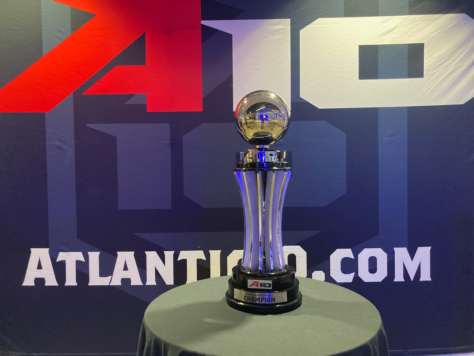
<question>Find the depth of the trophy @ <263, 210>. Use cm. Digits only.</question>
<answer>120.6</answer>
<question>What is the distance between the camera and the black trophy base @ <263, 291> (cm)? Digits only.</question>
<answer>115.2</answer>
<question>I want to know how far the chrome sphere @ <262, 117> is from the camera. Use cm. Digits only.</question>
<answer>118.5</answer>
<question>Is the spot at pixel <278, 289> more distant from the camera than 240 cm?</question>
<answer>no</answer>
<question>Can you estimate how far the trophy @ <263, 210> is from the black trophy base @ <263, 291> (cm)? Digits only.</question>
<answer>25.5</answer>
<question>Next, the distance between the chrome sphere @ <262, 117> and the spot at pixel <252, 214>. Use cm. Digits only.</question>
<answer>31.5</answer>
<question>Work out how far the spot at pixel <264, 284> is from the camera's viewpoint. Use cm. Digits only.</question>
<answer>115.6</answer>
